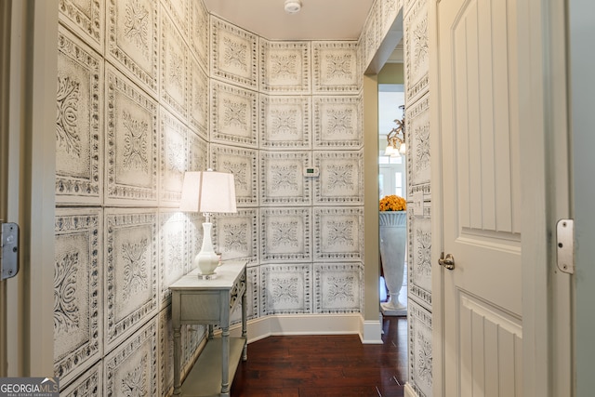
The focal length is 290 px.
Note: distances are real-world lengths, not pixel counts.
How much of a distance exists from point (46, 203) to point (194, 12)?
2125 mm

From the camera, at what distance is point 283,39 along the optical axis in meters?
2.94

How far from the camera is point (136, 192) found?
1298 millimetres

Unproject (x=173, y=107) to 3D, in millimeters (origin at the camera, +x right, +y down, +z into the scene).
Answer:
(-748, -549, 1759)

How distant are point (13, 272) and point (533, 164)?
102cm

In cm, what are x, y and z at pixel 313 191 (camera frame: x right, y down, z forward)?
(16, -7, 292)

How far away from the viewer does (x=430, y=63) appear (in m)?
1.37

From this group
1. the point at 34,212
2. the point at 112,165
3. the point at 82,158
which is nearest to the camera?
the point at 34,212

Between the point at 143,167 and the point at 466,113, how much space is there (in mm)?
1400

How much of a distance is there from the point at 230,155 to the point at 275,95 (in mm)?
807

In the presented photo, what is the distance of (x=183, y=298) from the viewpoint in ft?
5.41

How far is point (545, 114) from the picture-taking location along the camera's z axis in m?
0.53

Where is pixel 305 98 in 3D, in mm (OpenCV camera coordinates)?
(80, -1013, 2943)

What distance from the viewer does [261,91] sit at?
9.46ft

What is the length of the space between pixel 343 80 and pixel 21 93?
2.78 m

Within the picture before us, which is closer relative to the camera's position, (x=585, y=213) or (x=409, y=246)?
(x=585, y=213)

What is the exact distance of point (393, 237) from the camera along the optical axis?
340 cm

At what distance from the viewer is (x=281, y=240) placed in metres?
2.89

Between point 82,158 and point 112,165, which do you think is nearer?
point 82,158

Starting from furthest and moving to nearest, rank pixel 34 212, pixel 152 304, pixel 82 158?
1. pixel 152 304
2. pixel 82 158
3. pixel 34 212

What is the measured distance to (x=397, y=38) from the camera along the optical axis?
2.15 m

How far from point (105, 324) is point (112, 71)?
3.06ft

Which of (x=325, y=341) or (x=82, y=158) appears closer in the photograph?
(x=82, y=158)
